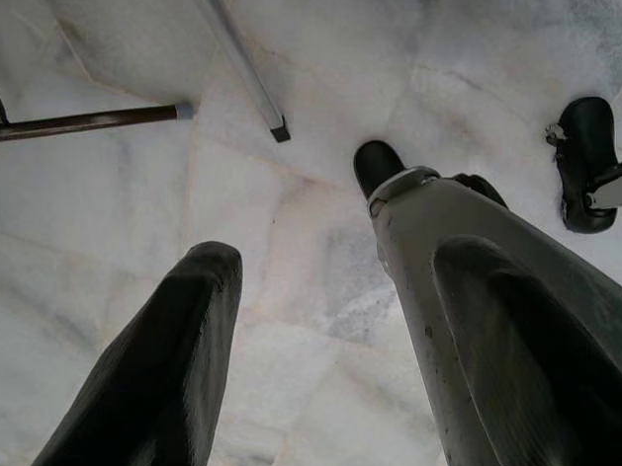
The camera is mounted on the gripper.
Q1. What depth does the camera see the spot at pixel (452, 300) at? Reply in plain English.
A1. The spot at pixel (452, 300) lies at roughly 9.4 centimeters from the camera.

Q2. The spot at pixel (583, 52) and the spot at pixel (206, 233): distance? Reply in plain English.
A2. The estimated distance from the spot at pixel (206, 233) to the spot at pixel (583, 52) is 58.6 centimeters.

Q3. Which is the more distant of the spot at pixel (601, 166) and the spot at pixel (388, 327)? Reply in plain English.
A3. In terms of distance to the camera, between the spot at pixel (601, 166) and the spot at pixel (388, 327) the larger belongs to the spot at pixel (388, 327).

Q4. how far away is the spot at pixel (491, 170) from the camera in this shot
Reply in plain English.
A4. In camera coordinates, the spot at pixel (491, 170) has a depth of 57.7 centimeters.

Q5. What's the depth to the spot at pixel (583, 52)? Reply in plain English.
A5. From the lens, the spot at pixel (583, 52) is about 53.0 centimeters away.

